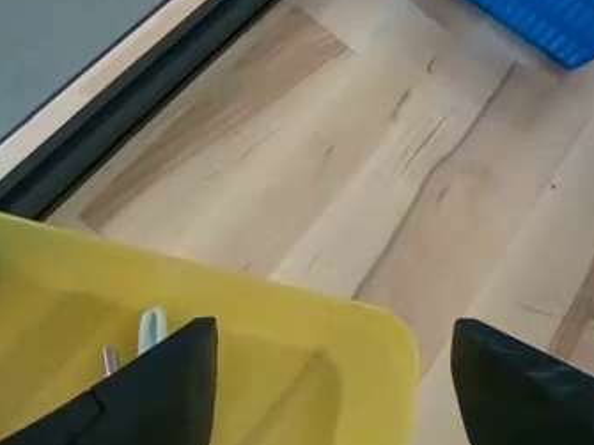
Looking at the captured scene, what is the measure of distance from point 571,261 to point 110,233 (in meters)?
0.241

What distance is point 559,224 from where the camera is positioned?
1.048 feet

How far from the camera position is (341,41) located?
33.2cm

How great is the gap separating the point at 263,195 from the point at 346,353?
0.288 feet

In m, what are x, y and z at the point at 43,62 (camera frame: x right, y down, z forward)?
(-0.539, -0.339, 1.215)

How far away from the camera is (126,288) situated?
0.238 metres

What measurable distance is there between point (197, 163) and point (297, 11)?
0.113 metres

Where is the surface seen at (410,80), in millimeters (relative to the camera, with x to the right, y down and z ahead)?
(65, -81, 332)

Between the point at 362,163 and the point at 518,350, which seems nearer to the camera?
the point at 518,350

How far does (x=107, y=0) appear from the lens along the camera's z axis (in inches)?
51.02

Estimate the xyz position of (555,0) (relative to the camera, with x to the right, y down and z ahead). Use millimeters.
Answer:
(141, -121, 320)

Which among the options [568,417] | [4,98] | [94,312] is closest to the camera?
[568,417]

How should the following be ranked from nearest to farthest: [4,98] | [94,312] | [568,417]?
[568,417]
[94,312]
[4,98]

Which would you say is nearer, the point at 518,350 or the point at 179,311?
the point at 518,350

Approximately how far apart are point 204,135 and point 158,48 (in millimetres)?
48

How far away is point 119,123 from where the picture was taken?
27.6 cm

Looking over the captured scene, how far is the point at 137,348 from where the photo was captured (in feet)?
0.826

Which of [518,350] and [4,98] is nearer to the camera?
[518,350]

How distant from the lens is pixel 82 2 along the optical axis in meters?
1.282

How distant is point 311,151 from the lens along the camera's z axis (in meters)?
0.304

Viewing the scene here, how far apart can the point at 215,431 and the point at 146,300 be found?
2.56 inches

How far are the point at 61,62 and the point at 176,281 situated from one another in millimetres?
1154

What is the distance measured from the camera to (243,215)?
28.4 cm
